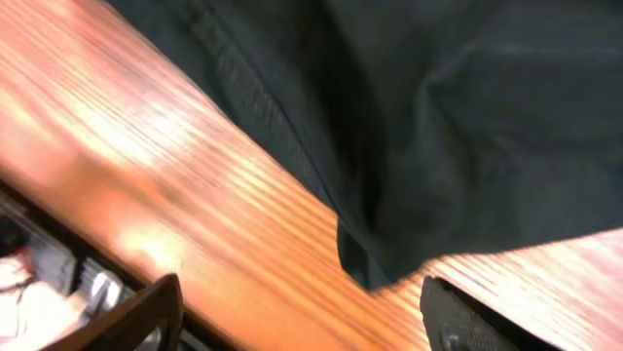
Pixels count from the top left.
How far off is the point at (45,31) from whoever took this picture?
Maybe 27.2 centimeters.
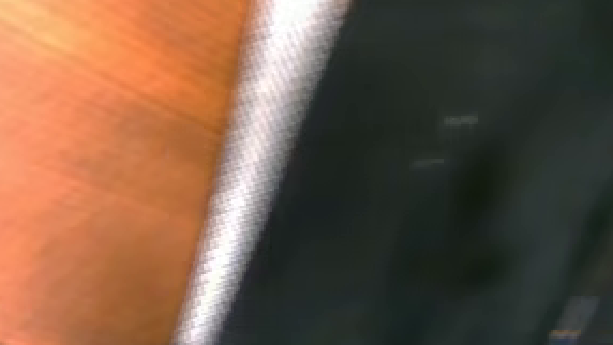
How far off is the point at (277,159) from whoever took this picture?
Maybe 19.3 centimeters.
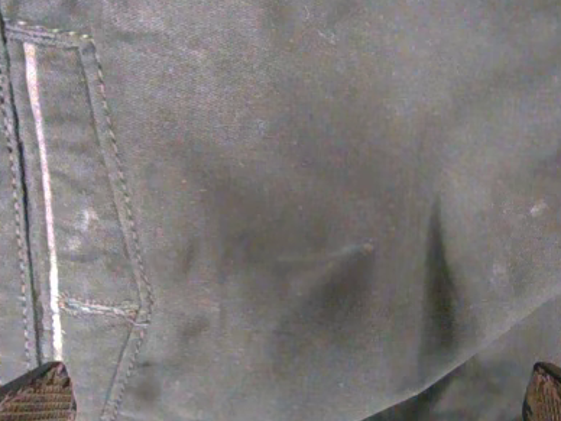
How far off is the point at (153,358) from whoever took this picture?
Maybe 11.9 centimeters.
